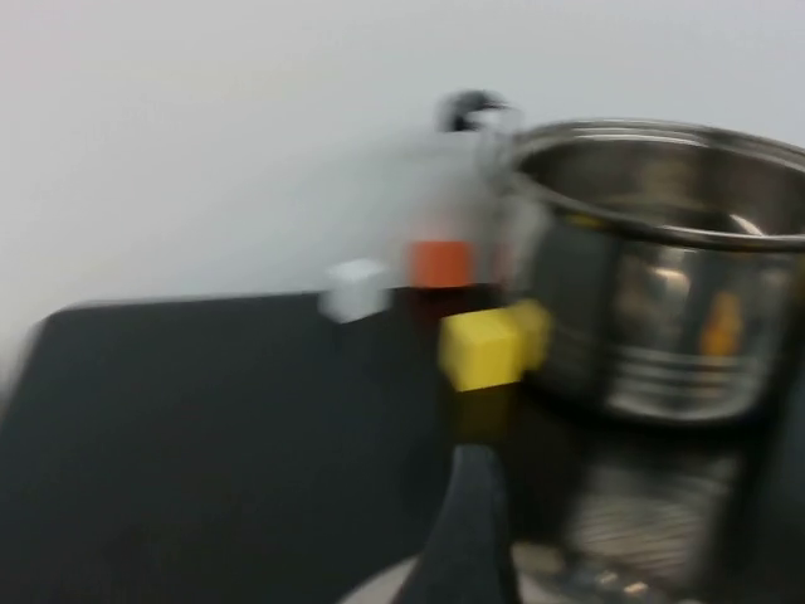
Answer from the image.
**Question:** Which way would a fan aimed from the white block at (356, 295) at the yellow cube at (482, 342) push the air, right or left as seen by the camera?
**Answer:** right

**Question:** Cropping steadily from the right border, which object starts losing pixels first: the white block at (356, 295) or the yellow cube at (482, 342)?
**Answer:** the yellow cube

